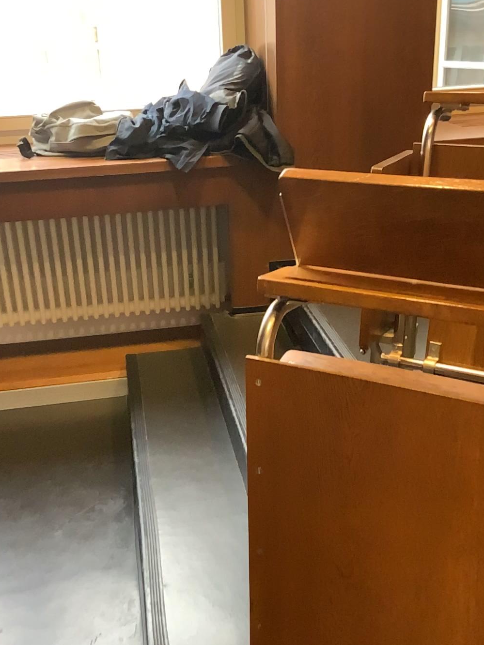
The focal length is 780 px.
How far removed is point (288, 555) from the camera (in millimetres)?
1209

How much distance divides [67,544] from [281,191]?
5.11 ft

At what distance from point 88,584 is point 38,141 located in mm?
1730

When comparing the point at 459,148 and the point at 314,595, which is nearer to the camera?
the point at 314,595

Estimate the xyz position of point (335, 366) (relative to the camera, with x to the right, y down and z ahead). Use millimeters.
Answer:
(129, 61, 1072)

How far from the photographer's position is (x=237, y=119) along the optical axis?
2.97 metres

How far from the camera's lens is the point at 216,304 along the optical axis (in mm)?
3299

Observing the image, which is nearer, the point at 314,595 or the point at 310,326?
the point at 314,595

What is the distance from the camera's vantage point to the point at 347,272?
1154 millimetres

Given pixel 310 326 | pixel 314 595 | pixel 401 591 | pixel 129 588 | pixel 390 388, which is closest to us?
pixel 390 388

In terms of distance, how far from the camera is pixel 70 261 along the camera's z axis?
335 cm

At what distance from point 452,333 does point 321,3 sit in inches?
62.1

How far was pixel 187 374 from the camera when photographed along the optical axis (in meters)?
3.09

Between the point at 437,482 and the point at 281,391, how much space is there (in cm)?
24

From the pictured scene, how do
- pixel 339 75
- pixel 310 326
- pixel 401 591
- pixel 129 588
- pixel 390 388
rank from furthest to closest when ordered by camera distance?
pixel 339 75, pixel 310 326, pixel 129 588, pixel 401 591, pixel 390 388

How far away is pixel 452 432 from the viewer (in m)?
1.02

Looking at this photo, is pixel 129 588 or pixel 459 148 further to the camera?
pixel 459 148

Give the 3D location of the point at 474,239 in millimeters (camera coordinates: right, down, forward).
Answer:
(309, -111, 1041)

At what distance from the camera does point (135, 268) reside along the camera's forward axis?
11.2ft

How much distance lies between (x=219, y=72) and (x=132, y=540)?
1.82 metres

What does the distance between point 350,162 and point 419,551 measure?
204 cm

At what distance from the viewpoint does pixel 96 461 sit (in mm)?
2766

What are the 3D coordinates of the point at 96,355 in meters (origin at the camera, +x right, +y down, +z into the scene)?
(-0.63, 0.14, 3.37)
